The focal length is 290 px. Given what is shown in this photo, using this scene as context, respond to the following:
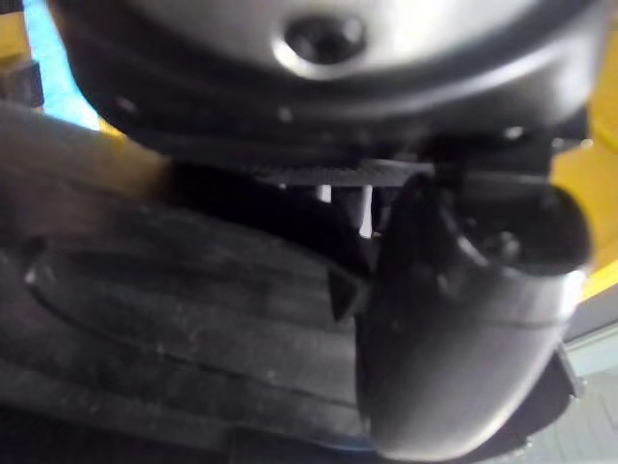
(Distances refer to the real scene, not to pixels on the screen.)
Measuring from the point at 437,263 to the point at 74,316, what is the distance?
144mm

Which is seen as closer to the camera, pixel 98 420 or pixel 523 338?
pixel 523 338

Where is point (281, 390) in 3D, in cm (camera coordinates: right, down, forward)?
(-1.9, 6.5, 13.4)

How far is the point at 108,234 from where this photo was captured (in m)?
0.099

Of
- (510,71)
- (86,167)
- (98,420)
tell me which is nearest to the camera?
(510,71)

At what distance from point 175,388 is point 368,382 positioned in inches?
4.10

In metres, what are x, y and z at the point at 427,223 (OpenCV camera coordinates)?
(0.017, -0.004, 0.048)

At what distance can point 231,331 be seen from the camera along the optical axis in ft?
0.391

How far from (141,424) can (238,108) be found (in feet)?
0.478

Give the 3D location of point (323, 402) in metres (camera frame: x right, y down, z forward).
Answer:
(0.001, 0.073, 0.139)

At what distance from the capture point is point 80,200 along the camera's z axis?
9.2 cm

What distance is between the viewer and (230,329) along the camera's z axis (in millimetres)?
119

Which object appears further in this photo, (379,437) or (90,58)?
(379,437)

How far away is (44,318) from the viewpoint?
0.120 metres

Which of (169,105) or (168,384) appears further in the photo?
(168,384)

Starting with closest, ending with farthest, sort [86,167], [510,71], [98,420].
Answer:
[510,71]
[86,167]
[98,420]

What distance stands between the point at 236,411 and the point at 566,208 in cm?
14.5

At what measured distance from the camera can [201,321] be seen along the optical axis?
117 mm

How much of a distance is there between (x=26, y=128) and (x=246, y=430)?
0.139 metres

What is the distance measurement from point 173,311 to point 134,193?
0.070 metres

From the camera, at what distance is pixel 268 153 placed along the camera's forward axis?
51mm

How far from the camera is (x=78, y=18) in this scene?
37mm

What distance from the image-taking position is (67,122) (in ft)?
0.233
